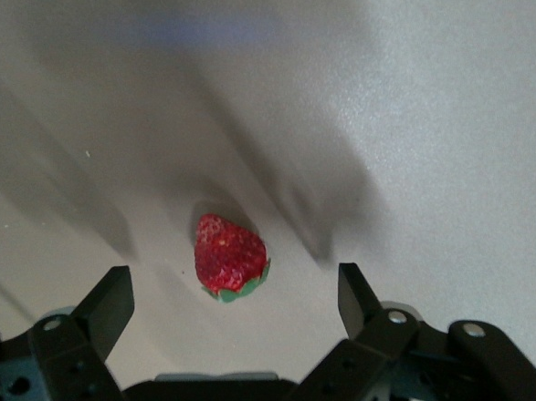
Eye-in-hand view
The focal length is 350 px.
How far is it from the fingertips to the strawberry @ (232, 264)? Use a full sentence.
The distance from the fingertips to the strawberry @ (232, 264) is 3.3 cm.
